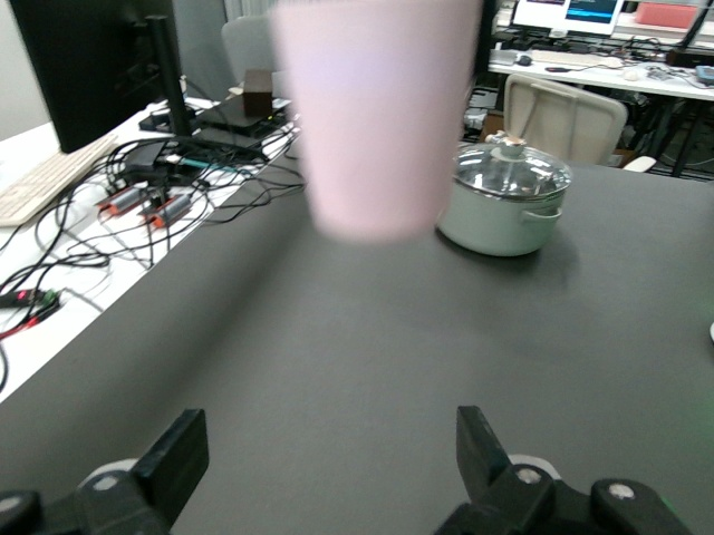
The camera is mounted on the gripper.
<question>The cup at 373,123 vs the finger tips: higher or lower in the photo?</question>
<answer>In the photo, the cup at 373,123 appears higher than the finger tips.</answer>
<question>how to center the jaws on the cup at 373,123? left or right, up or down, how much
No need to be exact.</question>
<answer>0.02 m to the right and 0.12 m up, then it's aligned.</answer>
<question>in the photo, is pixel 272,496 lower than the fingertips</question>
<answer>Yes.</answer>
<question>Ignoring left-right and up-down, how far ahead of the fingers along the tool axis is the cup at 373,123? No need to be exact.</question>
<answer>0.03 m along the approach axis.</answer>
